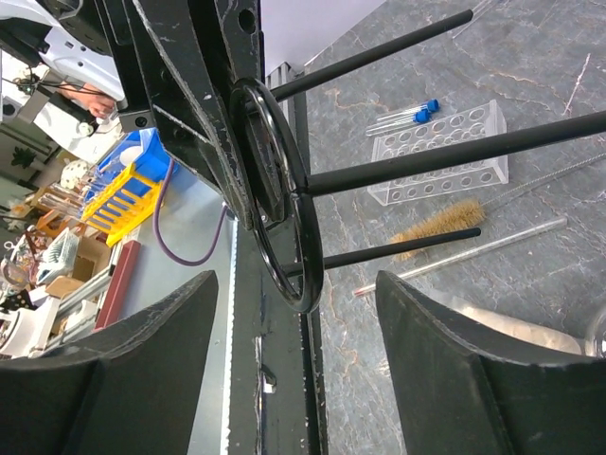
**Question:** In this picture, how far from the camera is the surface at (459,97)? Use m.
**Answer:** approximately 0.427m

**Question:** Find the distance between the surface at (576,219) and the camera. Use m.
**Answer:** approximately 0.293m

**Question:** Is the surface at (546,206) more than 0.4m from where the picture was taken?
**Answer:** nope

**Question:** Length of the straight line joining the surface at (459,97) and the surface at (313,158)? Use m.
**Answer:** approximately 0.216m

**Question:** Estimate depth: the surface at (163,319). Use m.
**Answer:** approximately 0.094m

